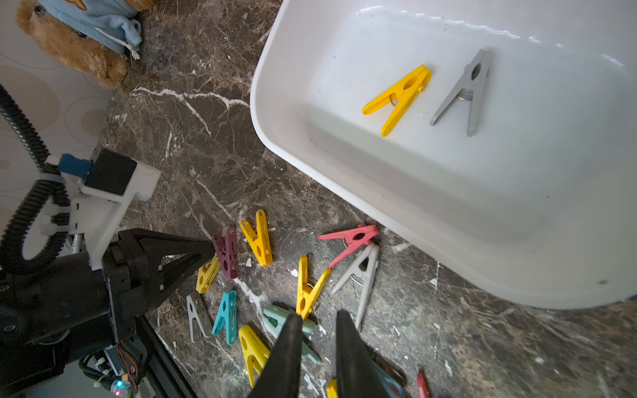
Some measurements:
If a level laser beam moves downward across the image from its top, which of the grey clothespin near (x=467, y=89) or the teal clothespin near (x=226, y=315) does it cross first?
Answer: The grey clothespin.
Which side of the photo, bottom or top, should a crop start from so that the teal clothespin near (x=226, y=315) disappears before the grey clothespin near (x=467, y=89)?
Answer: Bottom.
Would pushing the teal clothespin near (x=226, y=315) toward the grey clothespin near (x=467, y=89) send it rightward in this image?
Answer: Yes.
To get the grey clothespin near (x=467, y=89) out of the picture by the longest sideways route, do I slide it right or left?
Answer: Left.
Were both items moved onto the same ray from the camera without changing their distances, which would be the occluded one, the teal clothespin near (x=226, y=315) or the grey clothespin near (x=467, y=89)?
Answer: The teal clothespin.
